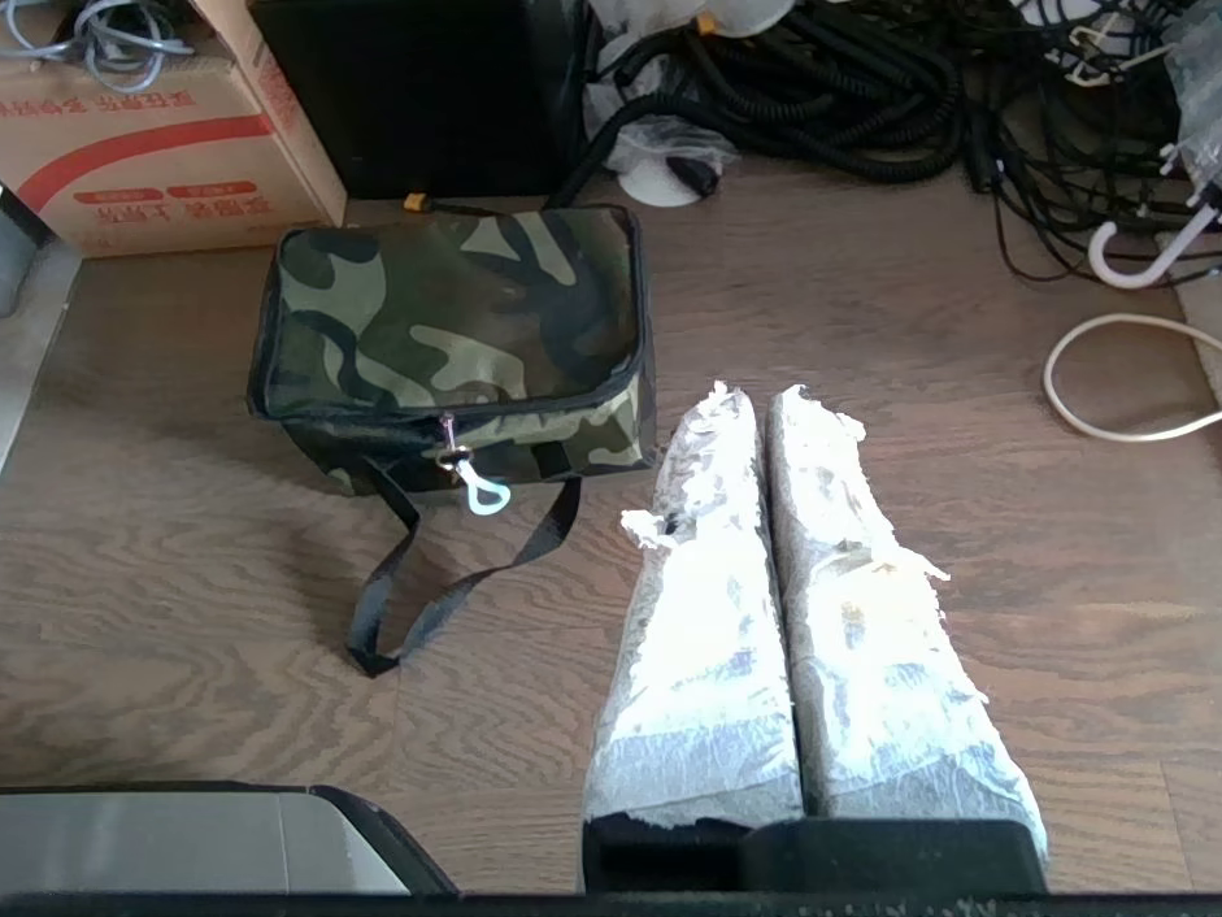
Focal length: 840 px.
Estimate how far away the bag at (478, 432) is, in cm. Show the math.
Actual size ~ 28.6 cm
Edge pixels: (310, 456), (652, 409)
Size in pixels = sqrt((652 - 310)**2 + (456 - 409)**2) = 345 px
Depth = focal length * actual size / size in pixels = 840 * 28.6 / 345 = 69.6 cm
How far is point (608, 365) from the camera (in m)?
0.659
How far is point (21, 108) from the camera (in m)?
0.767
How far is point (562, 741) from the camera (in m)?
0.687
